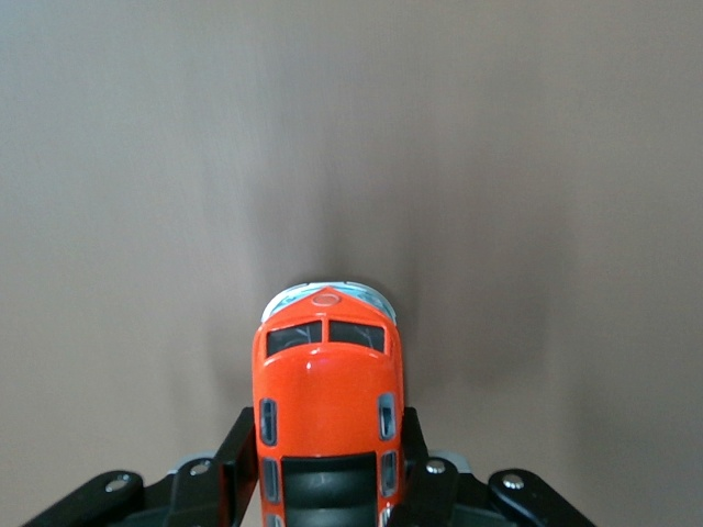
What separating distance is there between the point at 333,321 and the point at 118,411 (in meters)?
0.11

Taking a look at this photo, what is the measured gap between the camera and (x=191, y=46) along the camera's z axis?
15.9 centimetres

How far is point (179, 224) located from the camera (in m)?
0.17

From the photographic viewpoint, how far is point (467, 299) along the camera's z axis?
0.563 feet

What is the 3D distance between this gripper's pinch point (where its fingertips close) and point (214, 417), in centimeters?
4.8

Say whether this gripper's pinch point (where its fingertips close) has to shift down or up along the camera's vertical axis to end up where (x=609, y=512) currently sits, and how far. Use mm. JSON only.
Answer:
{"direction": "down", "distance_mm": 44}

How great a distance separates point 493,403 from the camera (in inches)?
6.95

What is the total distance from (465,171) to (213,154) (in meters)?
0.10

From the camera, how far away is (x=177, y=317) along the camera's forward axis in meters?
0.17

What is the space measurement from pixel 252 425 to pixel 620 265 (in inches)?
6.14

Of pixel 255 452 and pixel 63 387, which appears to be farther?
pixel 63 387

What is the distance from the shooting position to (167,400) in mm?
172

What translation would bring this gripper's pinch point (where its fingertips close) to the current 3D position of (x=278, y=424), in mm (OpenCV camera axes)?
(-11, -18, -43)

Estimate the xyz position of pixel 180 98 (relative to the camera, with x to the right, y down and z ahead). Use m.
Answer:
(-0.066, -0.065, 0.160)

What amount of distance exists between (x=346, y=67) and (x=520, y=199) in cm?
8.5

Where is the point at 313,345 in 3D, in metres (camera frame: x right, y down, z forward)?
(-0.012, 0.022, 0.122)

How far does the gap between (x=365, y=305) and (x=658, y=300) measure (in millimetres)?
128

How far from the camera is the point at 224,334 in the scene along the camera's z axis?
0.17m

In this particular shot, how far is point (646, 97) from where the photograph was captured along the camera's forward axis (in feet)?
0.54

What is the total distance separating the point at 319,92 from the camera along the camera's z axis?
0.16 m

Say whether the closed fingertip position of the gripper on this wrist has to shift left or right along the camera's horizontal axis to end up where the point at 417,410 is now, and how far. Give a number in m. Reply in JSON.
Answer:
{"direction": "right", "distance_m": 0.036}

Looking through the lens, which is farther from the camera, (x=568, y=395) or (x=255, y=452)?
(x=568, y=395)

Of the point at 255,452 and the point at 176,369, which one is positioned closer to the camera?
the point at 255,452

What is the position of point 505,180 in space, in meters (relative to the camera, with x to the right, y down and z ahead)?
(0.060, -0.035, 0.168)
